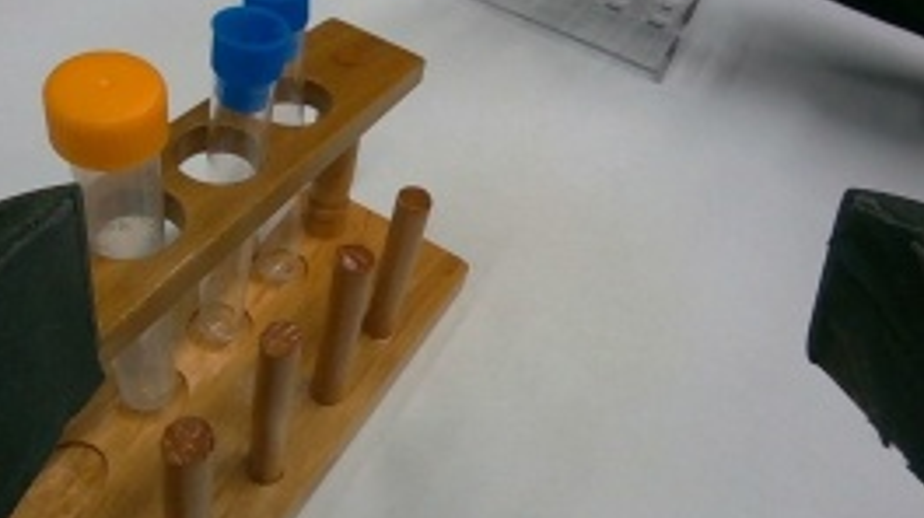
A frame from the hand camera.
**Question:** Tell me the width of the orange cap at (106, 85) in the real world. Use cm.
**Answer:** 1.9 centimeters

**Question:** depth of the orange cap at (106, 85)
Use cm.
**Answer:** 13.1 centimeters

